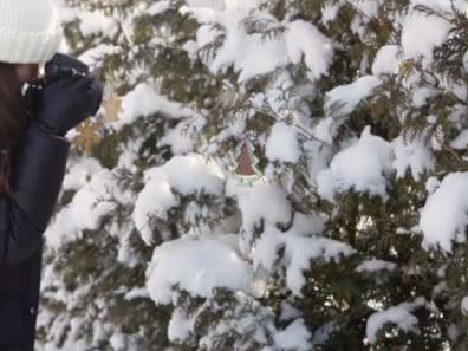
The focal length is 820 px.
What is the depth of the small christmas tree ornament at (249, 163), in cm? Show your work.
Opposite edges: (243, 138), (258, 180)
Real span ≈ 16.5 cm
Span in the image = sqrt((258 - 243)^2 + (180 - 138)^2) = 45 px
Depth = focal length * real span / span in the image = 820 * 16.5 / 45 = 300.7 cm
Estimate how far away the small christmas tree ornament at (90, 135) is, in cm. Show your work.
Opposite edges: (88, 119), (88, 151)
Real span ≈ 15.0 cm
Span in the image = 151 - 119 = 32 px
Depth = focal length * real span / span in the image = 820 * 15.0 / 32 = 384.4 cm
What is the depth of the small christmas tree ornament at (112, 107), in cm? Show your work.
Opposite edges: (112, 92), (111, 122)
Real span ≈ 13.6 cm
Span in the image = sqrt((112 - 111)^2 + (122 - 92)^2) = 30 px
Depth = focal length * real span / span in the image = 820 * 13.6 / 30 = 371.7 cm
